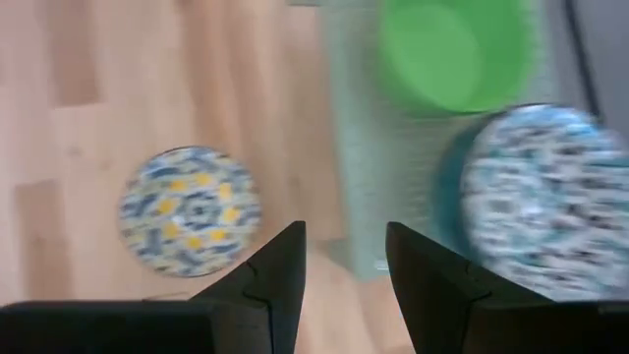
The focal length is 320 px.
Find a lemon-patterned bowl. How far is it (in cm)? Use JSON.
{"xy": [189, 211], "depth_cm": 33.8}
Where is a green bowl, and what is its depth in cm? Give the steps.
Location: (457, 42)
Edge pixels: (380, 57), (531, 57)
Size in the image = 531 - 380 = 151 px
Real size: about 11.1 cm
Distance from the camera = focal length * real size / size in the image = 320 * 11.1 / 151 = 23.5 cm
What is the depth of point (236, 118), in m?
0.369
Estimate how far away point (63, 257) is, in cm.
31.6
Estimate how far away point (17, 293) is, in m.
0.304
